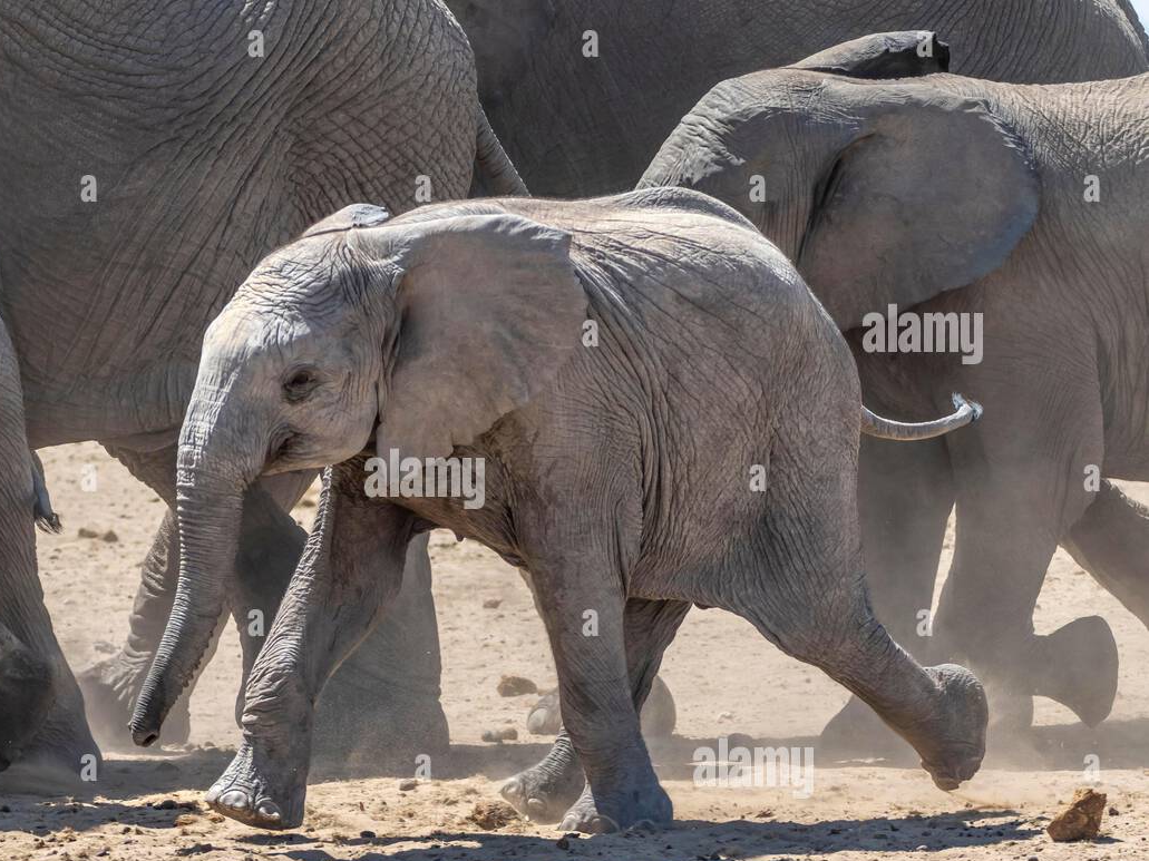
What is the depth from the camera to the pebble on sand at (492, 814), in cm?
1391.4
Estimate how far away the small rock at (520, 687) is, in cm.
2037.5
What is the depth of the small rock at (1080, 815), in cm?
1258.6
